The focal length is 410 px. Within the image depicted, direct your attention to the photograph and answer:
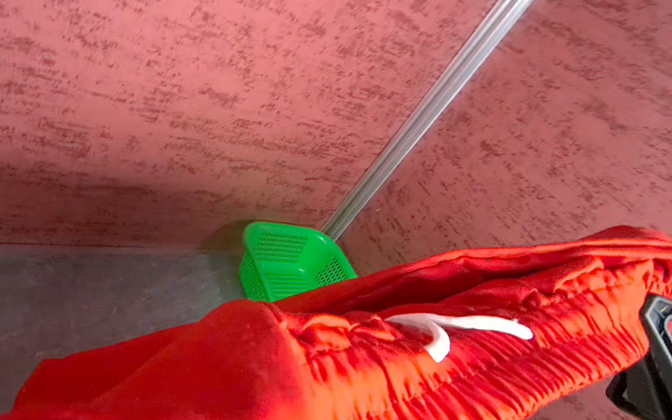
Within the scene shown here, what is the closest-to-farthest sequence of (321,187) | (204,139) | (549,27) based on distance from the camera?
(204,139), (549,27), (321,187)

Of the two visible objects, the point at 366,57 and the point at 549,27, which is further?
the point at 549,27

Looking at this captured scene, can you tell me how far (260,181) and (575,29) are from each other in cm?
57.7

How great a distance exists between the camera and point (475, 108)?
2.810 feet

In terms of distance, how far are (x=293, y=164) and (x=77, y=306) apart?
1.476 feet

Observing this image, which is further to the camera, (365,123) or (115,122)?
(365,123)

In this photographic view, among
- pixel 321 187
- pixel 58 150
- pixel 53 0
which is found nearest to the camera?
pixel 53 0

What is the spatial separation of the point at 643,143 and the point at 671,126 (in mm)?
34

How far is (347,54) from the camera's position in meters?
0.683

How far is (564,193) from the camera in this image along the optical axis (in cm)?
75.2

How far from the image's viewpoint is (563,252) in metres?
0.240

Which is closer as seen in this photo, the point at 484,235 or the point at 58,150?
the point at 58,150

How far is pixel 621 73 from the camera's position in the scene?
718mm

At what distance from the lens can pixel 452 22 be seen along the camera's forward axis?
2.538ft

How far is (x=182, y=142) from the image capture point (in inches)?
24.27

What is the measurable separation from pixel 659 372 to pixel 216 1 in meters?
0.519

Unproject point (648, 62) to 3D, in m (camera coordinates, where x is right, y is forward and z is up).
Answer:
(0.443, 0.700, 0.202)

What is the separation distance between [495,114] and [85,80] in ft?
2.305

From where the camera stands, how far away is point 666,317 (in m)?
0.268

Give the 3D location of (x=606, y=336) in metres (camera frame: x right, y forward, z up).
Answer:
(0.126, 0.227, -0.057)

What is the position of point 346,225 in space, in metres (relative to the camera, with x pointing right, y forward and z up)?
(0.015, 1.025, -0.035)

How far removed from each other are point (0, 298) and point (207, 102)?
396 mm

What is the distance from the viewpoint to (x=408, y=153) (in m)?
0.940
